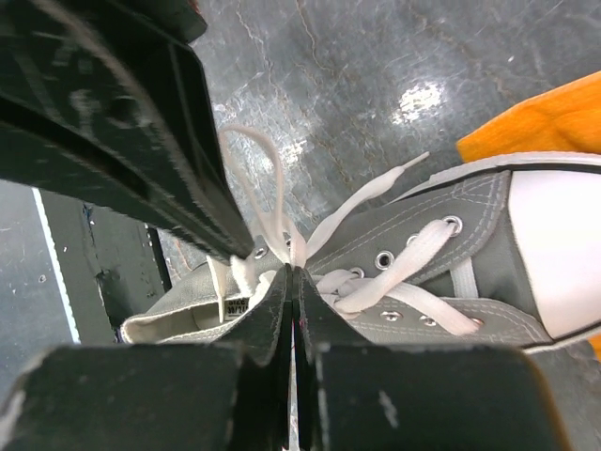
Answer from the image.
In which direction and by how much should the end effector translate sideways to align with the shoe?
Right 78 mm.
